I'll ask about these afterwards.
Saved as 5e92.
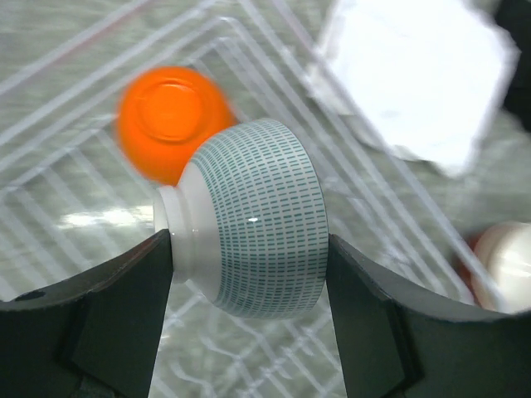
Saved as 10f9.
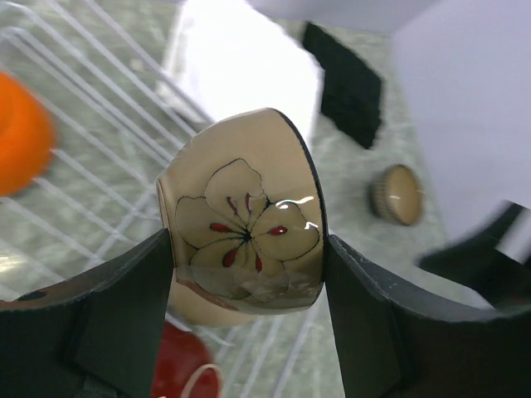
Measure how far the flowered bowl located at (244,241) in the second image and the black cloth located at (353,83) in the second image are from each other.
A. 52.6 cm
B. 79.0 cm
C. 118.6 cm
A

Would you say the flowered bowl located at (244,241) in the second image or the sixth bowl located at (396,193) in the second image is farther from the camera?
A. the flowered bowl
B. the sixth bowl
B

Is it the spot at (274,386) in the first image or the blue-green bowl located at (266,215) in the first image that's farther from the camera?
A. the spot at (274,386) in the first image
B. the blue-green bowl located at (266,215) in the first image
A

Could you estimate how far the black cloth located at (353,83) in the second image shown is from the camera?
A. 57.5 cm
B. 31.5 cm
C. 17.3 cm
A

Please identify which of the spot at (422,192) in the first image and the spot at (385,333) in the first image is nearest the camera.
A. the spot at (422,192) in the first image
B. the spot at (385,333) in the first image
B

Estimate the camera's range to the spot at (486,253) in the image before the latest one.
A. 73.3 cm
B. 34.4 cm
B

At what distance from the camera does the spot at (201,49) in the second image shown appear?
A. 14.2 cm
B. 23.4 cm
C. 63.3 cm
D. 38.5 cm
D

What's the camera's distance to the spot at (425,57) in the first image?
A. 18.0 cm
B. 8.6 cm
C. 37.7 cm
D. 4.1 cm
C

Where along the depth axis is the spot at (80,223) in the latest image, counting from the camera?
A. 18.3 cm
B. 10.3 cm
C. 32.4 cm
C

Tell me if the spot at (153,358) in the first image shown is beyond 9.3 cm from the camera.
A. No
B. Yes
B

